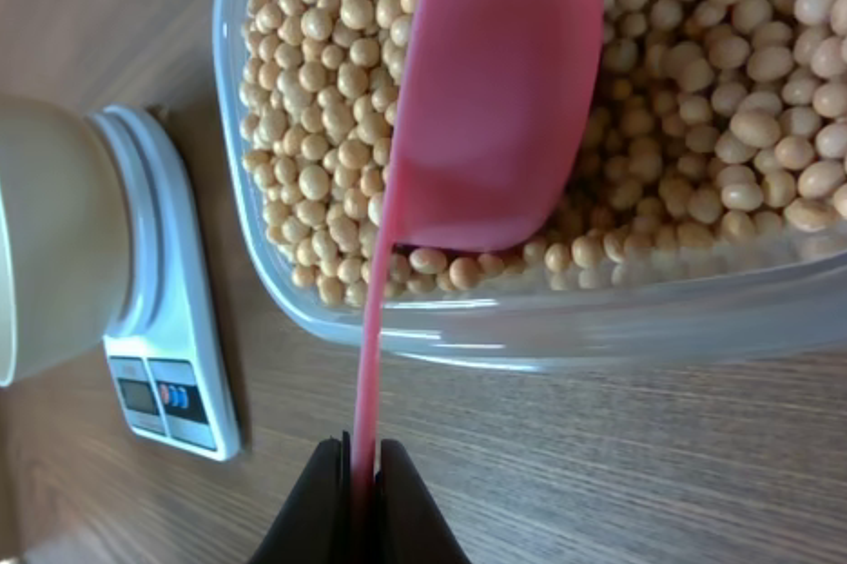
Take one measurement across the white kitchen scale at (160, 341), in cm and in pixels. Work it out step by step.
Actual size ≈ 21.4 cm
Edges: (116, 105), (183, 448)
Size in the image = sqrt((183 - 116)^2 + (448 - 105)^2) = 349 px
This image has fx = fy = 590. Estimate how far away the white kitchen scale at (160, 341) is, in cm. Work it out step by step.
Distance from the camera = focal length * actual size / size in the image = 590 * 21.4 / 349 = 36.2 cm
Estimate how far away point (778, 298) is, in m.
0.08
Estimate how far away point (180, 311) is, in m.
0.33
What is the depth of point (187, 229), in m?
0.33
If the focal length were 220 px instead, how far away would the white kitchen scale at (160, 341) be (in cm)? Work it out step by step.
Distance from the camera = focal length * actual size / size in the image = 220 * 21.4 / 349 = 13.5 cm
